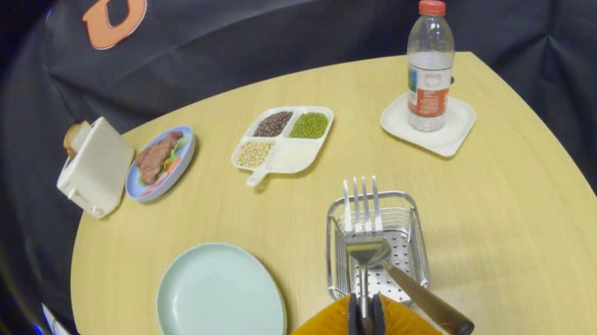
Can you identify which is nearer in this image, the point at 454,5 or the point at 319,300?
the point at 319,300

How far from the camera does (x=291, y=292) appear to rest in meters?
0.259

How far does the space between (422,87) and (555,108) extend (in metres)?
0.695

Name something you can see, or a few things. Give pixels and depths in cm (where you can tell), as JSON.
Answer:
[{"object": "round wooden table", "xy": [535, 228], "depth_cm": 19.8}, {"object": "spoon", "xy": [423, 300]}, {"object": "metal fork", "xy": [363, 199]}, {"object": "white toaster", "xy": [96, 168]}, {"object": "white coaster", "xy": [451, 132], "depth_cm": 33.8}, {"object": "wire cutlery holder", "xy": [337, 252]}]

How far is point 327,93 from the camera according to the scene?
0.515m

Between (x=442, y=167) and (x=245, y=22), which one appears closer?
(x=442, y=167)

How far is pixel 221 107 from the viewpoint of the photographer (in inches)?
24.74

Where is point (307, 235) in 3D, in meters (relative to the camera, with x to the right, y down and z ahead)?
(0.009, 0.094, 0.306)

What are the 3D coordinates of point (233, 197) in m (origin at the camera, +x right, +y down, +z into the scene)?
(-0.104, 0.050, 0.397)

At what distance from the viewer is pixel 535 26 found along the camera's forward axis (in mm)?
414

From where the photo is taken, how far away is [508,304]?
157mm

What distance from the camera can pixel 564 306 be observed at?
0.115m

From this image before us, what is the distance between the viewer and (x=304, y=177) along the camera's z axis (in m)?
0.377

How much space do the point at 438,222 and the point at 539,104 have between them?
31.75 inches

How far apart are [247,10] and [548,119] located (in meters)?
1.048

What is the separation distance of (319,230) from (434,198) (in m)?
0.149

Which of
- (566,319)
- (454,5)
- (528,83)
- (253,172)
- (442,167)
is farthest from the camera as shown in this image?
(528,83)

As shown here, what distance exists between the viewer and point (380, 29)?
62.1cm
